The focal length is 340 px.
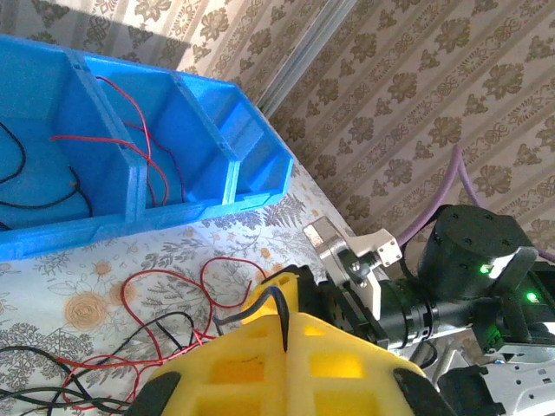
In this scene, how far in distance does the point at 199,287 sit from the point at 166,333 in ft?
0.27

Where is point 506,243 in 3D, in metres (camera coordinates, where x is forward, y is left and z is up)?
(0.246, -0.166, -0.026)

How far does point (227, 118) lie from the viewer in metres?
0.68

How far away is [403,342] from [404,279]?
0.182ft

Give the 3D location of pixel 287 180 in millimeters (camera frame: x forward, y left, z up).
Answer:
(618, -13, 51)

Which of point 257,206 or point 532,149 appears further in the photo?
point 532,149

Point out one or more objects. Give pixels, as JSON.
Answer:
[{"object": "black cable", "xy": [282, 307]}]

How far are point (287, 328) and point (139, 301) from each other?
36.5 cm

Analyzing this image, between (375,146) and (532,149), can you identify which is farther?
(375,146)

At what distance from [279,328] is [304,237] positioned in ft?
1.97

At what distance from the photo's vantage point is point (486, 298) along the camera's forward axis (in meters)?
0.28

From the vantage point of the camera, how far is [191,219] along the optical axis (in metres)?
0.48

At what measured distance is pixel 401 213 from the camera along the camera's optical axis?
81.0 cm

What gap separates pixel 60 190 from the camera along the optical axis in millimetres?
419

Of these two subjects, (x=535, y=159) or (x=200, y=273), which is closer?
(x=200, y=273)

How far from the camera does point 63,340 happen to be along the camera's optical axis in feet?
1.07

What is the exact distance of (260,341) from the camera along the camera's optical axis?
0.251 feet

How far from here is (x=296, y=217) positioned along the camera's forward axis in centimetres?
70.6
